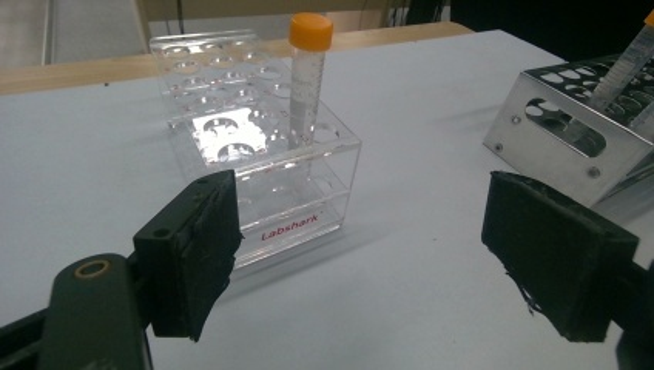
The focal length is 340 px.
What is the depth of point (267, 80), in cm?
21.4
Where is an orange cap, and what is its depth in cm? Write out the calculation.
Pixel: (312, 26)
Opposite edges: (291, 29), (331, 34)
Apparent size = √((331 − 291)² + (34 − 29)²) = 40 px
True size ≈ 1.9 cm
Distance from the camera = focal length × true size / apparent size = 340 × 1.9 / 40 = 16.1 cm
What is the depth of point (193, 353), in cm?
15.8
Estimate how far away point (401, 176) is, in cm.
26.7
